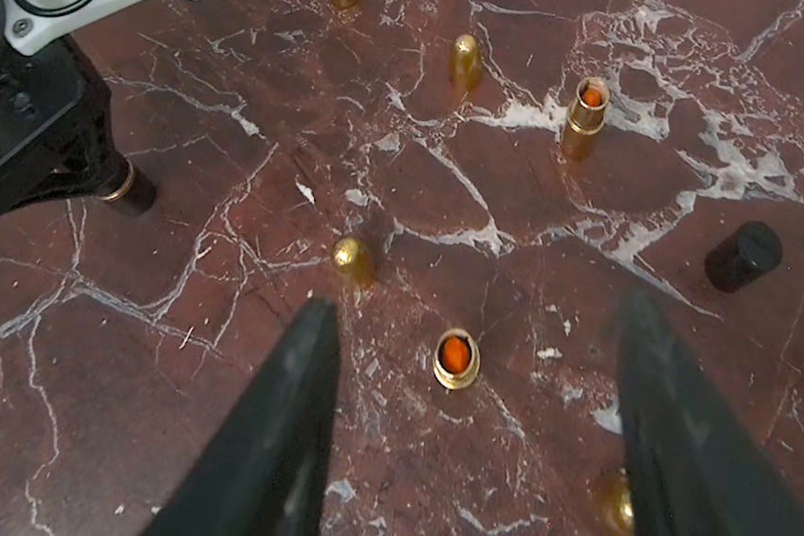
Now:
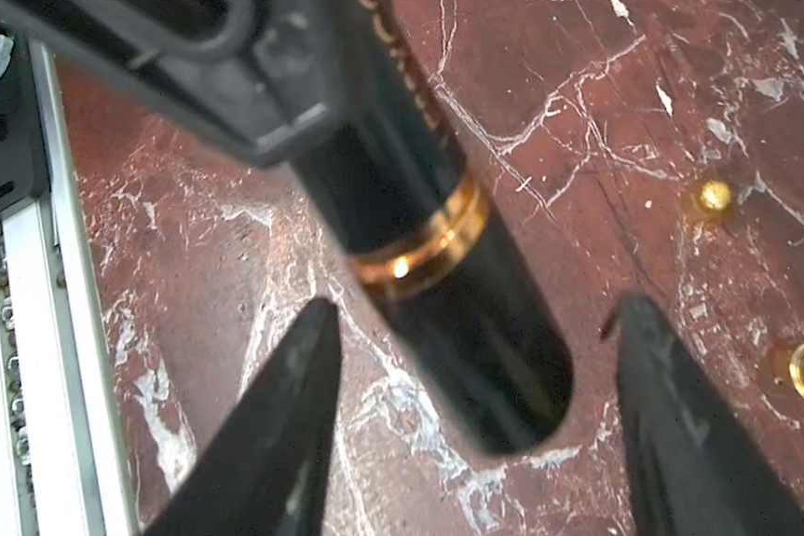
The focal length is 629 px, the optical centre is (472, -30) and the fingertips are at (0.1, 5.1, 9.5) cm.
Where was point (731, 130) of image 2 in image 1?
[366, 192]
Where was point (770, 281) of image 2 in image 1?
[424, 306]
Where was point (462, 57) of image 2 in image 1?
[97, 241]
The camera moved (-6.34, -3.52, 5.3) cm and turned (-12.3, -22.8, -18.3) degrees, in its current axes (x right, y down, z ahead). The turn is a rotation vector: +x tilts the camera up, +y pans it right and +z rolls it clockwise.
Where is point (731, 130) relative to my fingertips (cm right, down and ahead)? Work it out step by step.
In image 1: (366, 192)
Lens distortion: small
With the camera's turn undone = (366, 192) rotated by (12.3, 22.8, 18.3) degrees = (575, 46)
Shift in x = 575 - 731 = -156 px
Pixels from centre = 575 - 472 = 103 px
Depth = (focal length * move right - pixels from centre * move ahead) / shift = (629 * (-6.34) - 103 * 5.3) / (-156) = (-3987.86 - 545.9) / (-156) = -4533.76 / (-156) = 29.1 cm
Right of the camera ≈ 12.0 cm
Down from the camera ≈ 6.9 cm
Offset = (right, down, depth) - fingertips = (12.0, 6.9, 29.1) - (0.1, 5.1, 9.5) = (11.9, 1.8, 19.6) cm
Would the fingertips close on that exact spot? no
